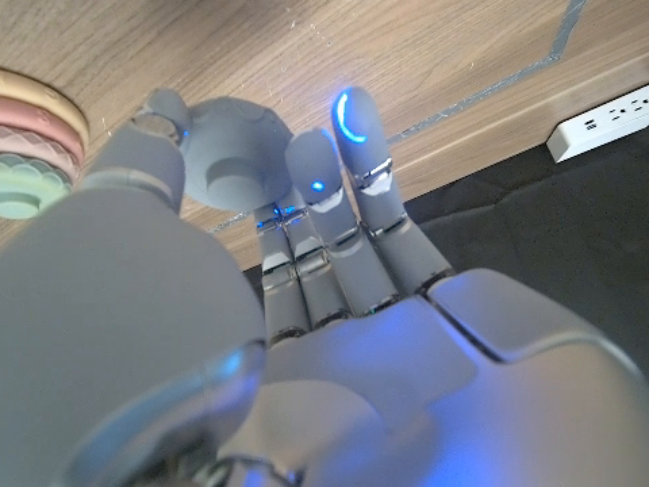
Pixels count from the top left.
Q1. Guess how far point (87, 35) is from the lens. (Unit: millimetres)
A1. 205 mm, roughly.

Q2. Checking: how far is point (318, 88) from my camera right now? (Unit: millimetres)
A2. Close to 302 mm.

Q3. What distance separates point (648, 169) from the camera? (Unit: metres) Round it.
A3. 0.51 m.

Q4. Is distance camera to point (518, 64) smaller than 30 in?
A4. yes

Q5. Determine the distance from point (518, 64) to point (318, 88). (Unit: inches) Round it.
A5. It's about 9 in.

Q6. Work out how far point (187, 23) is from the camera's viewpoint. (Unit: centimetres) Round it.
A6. Roughly 22 cm from the viewpoint.

